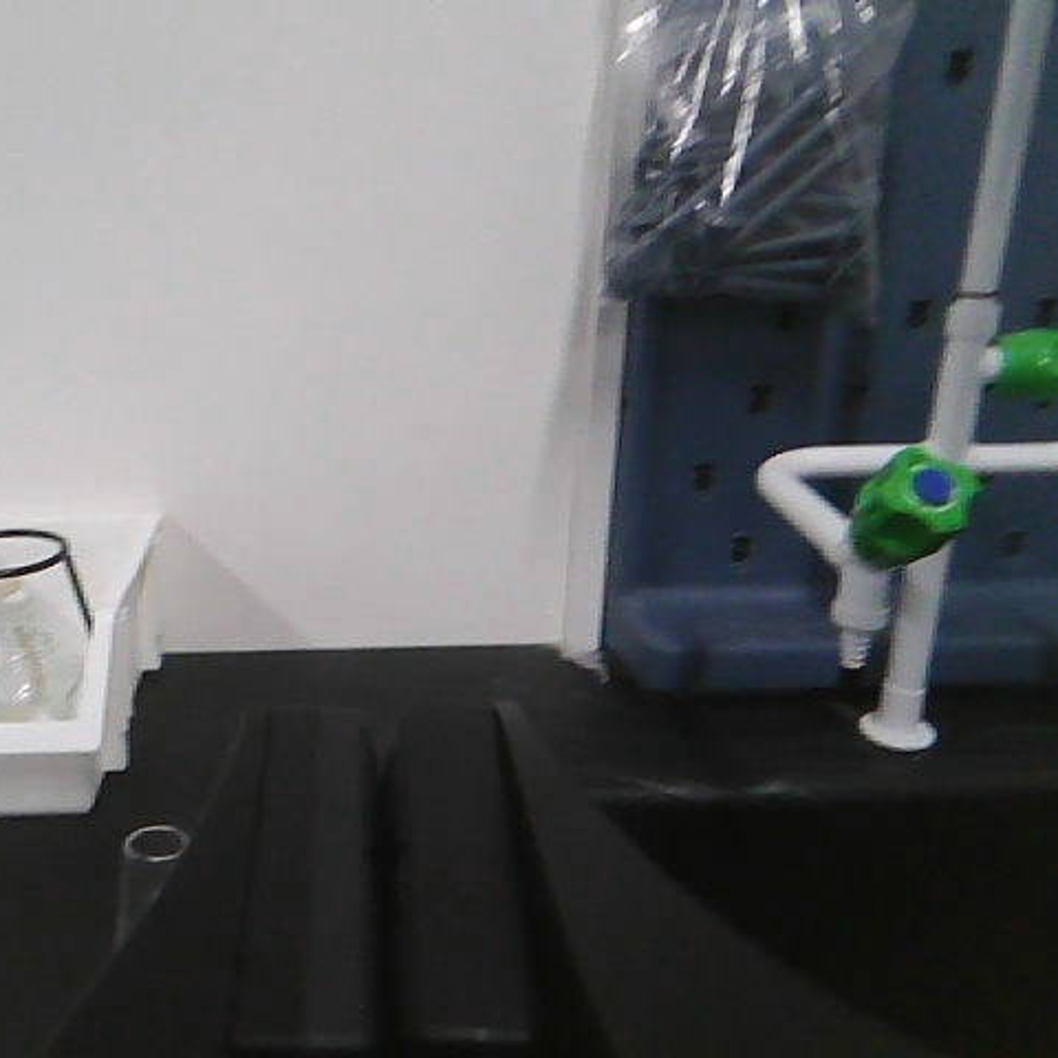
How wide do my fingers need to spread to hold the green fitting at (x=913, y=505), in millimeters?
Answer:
Something like 39 millimeters.
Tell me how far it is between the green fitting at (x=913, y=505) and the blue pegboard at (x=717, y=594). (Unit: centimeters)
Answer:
35.7 centimeters or so.
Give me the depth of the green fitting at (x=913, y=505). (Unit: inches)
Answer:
Looks like 18.1 inches.
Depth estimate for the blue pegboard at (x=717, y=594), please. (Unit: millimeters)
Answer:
810 millimeters or so.
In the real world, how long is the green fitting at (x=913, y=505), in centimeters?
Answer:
That's around 5.8 centimeters.
